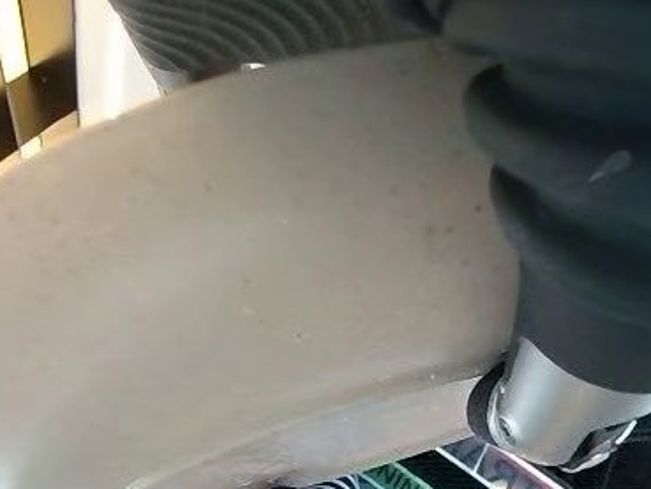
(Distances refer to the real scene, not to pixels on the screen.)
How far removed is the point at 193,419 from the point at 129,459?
0.021 m

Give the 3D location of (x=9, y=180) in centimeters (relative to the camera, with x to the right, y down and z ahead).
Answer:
(-5.3, -1.0, 10.1)

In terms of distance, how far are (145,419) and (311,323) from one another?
41mm

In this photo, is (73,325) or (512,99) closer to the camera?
(512,99)

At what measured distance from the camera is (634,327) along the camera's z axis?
3.12 inches

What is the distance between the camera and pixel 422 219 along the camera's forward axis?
0.317ft

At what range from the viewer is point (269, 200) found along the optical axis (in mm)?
95

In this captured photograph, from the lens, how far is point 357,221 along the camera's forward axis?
0.316 ft

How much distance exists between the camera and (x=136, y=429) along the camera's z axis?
0.113 metres

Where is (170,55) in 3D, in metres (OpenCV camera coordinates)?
(-0.026, -0.032, 0.104)

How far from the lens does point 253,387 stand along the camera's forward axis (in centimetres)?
10.8

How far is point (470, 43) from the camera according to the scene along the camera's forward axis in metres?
0.065

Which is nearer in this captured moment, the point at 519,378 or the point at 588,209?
the point at 588,209

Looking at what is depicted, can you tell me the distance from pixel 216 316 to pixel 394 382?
0.124ft

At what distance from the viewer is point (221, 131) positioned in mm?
90

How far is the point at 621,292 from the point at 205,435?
0.281ft

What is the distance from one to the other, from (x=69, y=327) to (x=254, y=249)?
37 millimetres

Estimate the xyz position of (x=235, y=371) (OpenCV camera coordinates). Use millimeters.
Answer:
(-17, 25, 106)

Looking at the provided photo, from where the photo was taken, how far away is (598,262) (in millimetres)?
70

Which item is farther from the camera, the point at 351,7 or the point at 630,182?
the point at 351,7

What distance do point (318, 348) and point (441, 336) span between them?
0.024 metres
